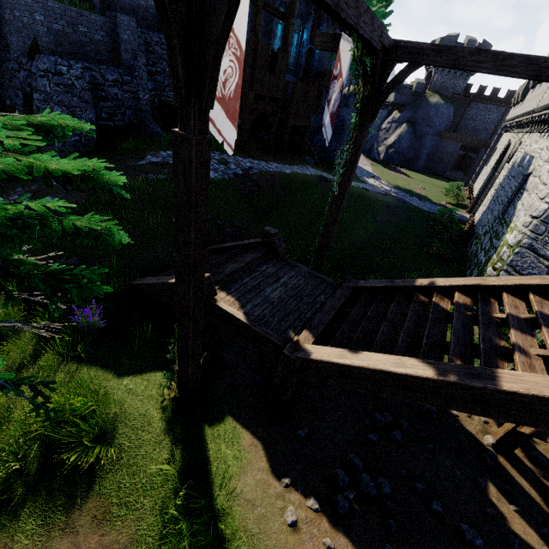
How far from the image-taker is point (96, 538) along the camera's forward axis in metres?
3.70

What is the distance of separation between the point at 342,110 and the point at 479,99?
94.2 ft

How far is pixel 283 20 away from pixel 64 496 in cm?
2034

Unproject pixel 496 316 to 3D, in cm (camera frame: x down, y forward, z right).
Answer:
(74, 489, 395)

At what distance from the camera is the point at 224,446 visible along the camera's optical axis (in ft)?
15.6

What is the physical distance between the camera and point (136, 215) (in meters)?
9.41

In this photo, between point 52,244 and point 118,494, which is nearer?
point 118,494

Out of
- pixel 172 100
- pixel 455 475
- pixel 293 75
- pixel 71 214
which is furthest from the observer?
pixel 293 75

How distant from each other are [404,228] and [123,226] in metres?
18.0

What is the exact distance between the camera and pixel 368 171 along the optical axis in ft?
118

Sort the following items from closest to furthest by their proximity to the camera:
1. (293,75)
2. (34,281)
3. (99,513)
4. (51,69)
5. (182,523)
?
(34,281) < (182,523) < (99,513) < (51,69) < (293,75)

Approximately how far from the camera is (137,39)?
47.7ft

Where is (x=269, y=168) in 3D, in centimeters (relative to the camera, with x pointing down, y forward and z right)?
(-592, 1534, -26)

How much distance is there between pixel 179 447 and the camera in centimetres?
452

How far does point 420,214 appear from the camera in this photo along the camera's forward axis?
2266 cm

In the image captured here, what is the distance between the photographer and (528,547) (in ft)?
16.7

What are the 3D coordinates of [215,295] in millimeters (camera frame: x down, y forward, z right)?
(463, 6047, -1294)

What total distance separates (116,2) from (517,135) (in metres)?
28.8

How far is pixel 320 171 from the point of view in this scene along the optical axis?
2344cm

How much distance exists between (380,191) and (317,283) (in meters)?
23.7

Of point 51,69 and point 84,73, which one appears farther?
point 84,73

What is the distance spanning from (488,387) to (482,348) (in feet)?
3.23

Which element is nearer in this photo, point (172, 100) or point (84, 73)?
point (84, 73)
